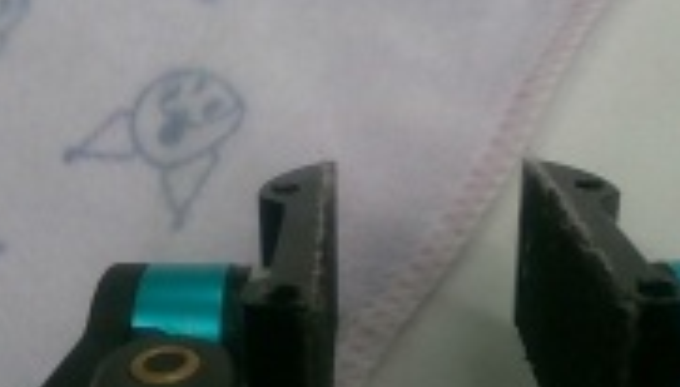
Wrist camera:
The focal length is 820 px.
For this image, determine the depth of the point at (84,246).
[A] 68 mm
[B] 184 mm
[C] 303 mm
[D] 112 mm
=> D
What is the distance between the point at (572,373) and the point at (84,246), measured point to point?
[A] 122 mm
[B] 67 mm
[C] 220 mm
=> B
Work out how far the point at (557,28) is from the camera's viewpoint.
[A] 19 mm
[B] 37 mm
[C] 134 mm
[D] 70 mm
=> C
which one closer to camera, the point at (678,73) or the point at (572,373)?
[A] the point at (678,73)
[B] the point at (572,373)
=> B
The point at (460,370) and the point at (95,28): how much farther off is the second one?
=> 26 mm
